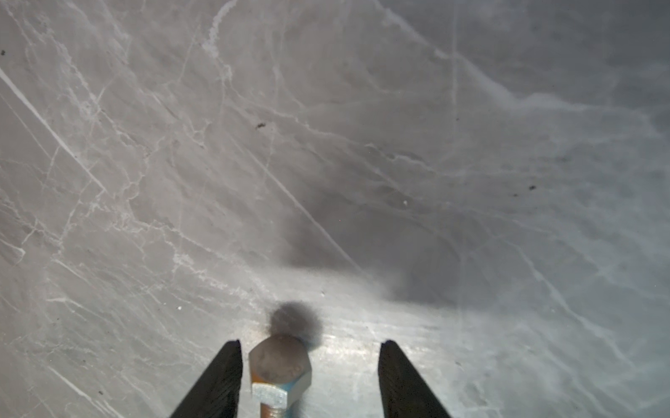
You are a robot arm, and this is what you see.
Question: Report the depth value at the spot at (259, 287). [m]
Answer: The depth is 0.125 m.

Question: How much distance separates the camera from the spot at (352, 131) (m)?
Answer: About 0.107 m from the camera.

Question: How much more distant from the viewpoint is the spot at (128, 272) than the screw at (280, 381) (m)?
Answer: I'd say 0.028 m.

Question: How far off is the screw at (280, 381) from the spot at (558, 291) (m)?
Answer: Around 0.104 m.

